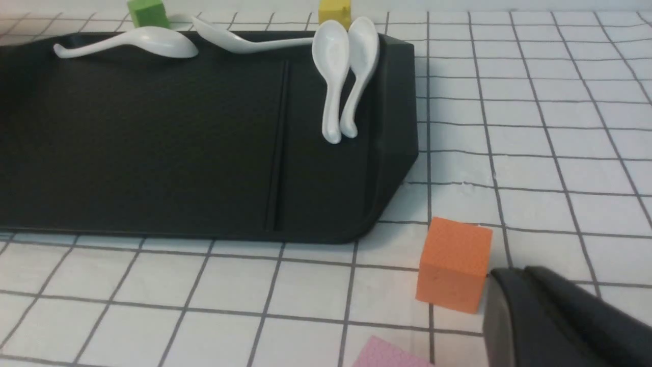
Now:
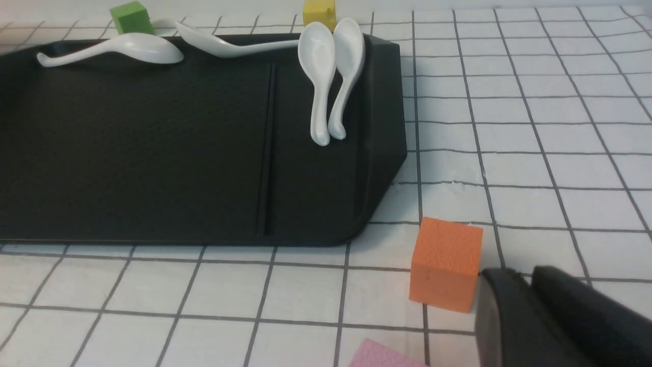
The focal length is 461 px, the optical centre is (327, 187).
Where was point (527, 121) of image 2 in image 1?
[540, 125]
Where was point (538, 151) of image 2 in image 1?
[549, 154]
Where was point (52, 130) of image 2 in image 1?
[66, 121]
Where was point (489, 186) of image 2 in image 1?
[499, 189]
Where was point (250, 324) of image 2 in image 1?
[257, 319]
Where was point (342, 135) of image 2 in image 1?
[353, 134]
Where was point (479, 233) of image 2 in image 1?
[489, 234]
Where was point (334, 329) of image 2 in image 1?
[340, 326]
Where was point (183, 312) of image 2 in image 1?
[190, 305]
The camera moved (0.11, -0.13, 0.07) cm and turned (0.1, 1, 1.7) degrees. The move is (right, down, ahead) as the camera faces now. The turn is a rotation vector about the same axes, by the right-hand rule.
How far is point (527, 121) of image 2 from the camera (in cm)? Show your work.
Same point in image 1: (540, 125)
Lens distortion: small
Without the rotation = (540, 125) rotated by (-0.1, -1, -1.7) degrees = (528, 120)
Disparity in x = 528 − 527 = 1 px, too small to triangulate
Estimated depth ≈ 38.1 cm
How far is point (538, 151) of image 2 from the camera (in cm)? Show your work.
Same point in image 1: (549, 154)
Lens distortion: small
Without the rotation = (549, 154) rotated by (-0.1, -1, -1.7) degrees = (538, 149)
Disparity in y = 149 − 151 = -2 px, too small to triangulate
Estimated depth ≈ 35.3 cm
